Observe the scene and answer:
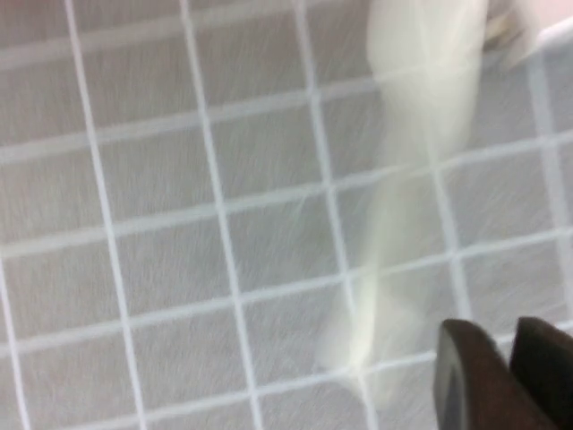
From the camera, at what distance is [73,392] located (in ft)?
0.814

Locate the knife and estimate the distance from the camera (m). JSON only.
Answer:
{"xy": [415, 153], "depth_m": 0.252}

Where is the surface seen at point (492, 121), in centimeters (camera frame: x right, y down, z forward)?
(9.7, -4.6, 25.2)

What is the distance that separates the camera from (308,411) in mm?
248

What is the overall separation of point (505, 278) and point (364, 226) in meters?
0.068

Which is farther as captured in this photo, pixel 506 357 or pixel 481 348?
pixel 506 357

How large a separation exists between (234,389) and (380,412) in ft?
0.221

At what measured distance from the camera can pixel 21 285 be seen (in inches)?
9.87

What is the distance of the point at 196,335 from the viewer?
0.249 metres

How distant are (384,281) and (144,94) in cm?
14.1

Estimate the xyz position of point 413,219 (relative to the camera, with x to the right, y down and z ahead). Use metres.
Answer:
(0.060, -0.001, 0.251)

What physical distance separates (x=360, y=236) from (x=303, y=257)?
2.8cm

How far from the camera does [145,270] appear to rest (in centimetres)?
25.0

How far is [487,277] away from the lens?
0.819 ft

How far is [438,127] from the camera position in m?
0.252

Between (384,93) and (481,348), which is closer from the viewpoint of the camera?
(481,348)

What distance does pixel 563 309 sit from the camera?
24.9cm
